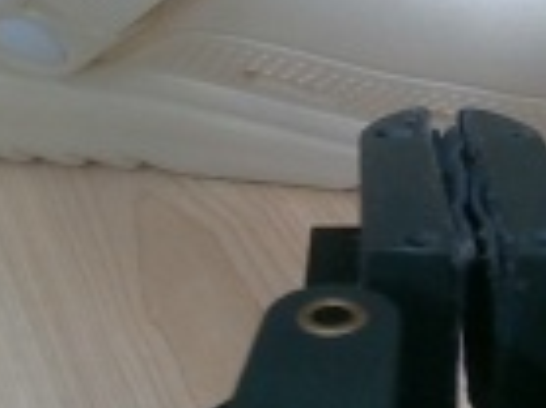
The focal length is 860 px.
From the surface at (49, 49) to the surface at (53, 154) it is 4.8 centimetres.
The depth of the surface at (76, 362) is 20.4 centimetres.
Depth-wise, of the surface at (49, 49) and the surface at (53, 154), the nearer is the surface at (49, 49).
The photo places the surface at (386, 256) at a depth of 7.7 centimetres.
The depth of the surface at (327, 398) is 6.3 centimetres.
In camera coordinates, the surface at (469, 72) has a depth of 15.3 centimetres.
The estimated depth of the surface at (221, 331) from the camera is 19.7 centimetres.
